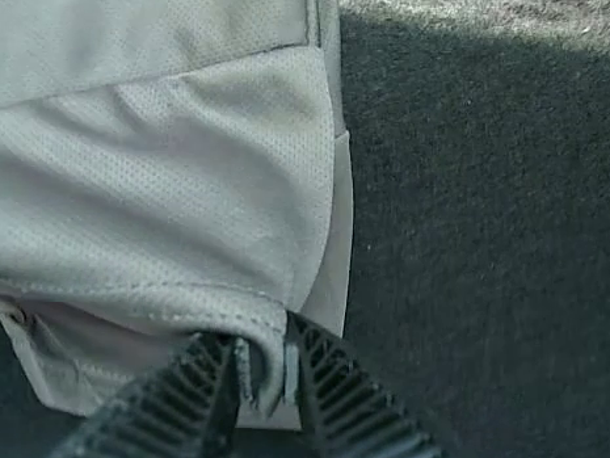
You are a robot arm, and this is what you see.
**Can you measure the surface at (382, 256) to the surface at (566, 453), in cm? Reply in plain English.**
As the crow flies, the surface at (382, 256) to the surface at (566, 453) is 12 cm.

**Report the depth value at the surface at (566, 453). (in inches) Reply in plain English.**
The range from the camera to the surface at (566, 453) is 10 in.

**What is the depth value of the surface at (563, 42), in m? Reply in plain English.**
From the lens, the surface at (563, 42) is about 0.21 m away.

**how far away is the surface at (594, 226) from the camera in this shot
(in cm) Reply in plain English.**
Along the camera's viewing axis, the surface at (594, 226) is 23 cm out.

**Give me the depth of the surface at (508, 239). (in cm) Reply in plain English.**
The depth of the surface at (508, 239) is 22 cm.

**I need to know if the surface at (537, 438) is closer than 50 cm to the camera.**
yes

